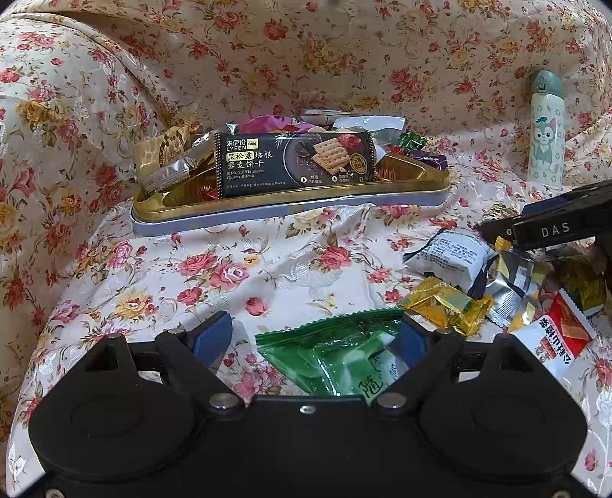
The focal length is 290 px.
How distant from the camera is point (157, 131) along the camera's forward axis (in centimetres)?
30.5

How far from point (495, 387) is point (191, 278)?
183mm

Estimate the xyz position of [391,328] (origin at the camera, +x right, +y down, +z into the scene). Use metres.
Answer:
(0.038, 0.036, 0.123)

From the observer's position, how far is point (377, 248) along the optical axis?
21.1cm

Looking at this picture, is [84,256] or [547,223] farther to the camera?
[84,256]

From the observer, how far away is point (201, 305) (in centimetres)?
16.3

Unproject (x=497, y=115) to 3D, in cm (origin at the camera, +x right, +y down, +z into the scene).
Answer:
(31.4, -22.3, 36.0)

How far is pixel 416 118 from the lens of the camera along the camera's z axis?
0.379 meters

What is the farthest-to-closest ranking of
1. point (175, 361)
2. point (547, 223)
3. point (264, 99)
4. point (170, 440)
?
point (264, 99) > point (547, 223) > point (175, 361) > point (170, 440)

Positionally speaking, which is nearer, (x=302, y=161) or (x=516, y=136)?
(x=302, y=161)

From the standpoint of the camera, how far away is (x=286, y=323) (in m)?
0.157

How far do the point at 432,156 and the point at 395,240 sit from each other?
0.366 ft

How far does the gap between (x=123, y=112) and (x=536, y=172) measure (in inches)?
22.21

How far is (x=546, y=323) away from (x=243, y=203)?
23.0 centimetres

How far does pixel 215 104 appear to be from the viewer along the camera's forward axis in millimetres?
337

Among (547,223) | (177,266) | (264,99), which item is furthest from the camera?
(264,99)

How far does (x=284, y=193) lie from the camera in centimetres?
21.5

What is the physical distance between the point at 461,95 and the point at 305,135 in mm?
294

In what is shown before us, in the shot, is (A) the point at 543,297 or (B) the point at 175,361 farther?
(A) the point at 543,297

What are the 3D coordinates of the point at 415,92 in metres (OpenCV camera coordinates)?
(0.151, -0.221, 0.339)

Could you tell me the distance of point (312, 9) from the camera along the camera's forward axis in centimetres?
23.8

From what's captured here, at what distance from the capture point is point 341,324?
0.124m

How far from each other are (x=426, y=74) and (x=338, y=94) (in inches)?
5.06
